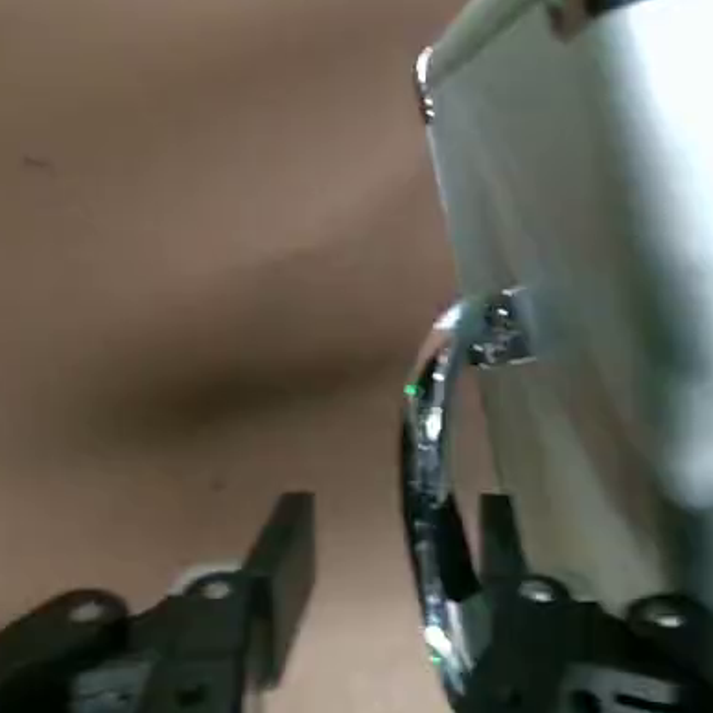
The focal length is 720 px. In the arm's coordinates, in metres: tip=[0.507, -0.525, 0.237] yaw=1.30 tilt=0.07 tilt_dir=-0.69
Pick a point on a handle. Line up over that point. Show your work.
Handle: at (430, 465)
Where the gripper would land: (398, 531)
Offset right in the picture ≈ 0.008 m
Offset up in the picture ≈ 0.018 m
Picture right, in the arm's axes = (cos(yaw), sin(yaw)) = (cos(1.30), sin(1.30)) = (0.267, 0.964)
Picture up, in the arm's axes = (-sin(yaw), cos(yaw)) = (-0.964, 0.267)
Move = offset right × picture right + offset up × picture up = 0.008 × (0.267, 0.964) + 0.018 × (-0.964, 0.267) = (-0.015, 0.013) m
New position = tip + move = (0.507, -0.525) + (-0.015, 0.013) = (0.492, -0.512) m
Length of the move = √((-0.015)² + 0.013²) = 0.01985 m
Lined up before moving (within 0.02 m)? 0.01985 < 0.02, so yes
